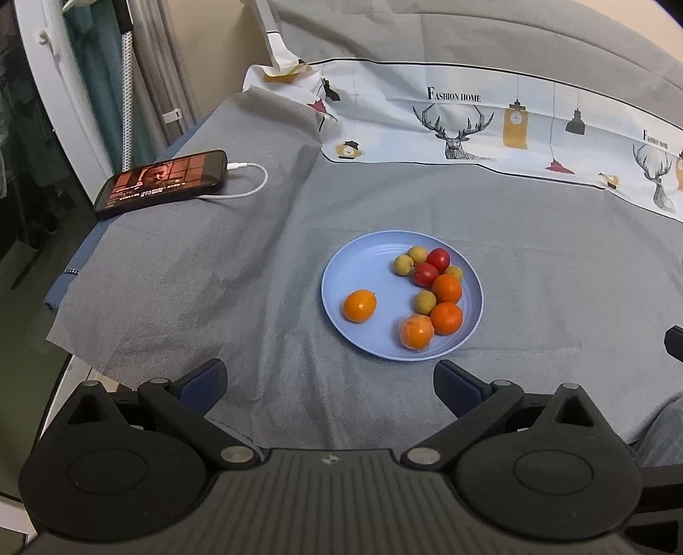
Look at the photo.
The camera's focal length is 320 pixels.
Out of the phone at x=183, y=178 and the blue plate at x=363, y=264, the one further from the camera is the blue plate.
The picture puts the orange at x=361, y=303 at a depth of 14 inches.
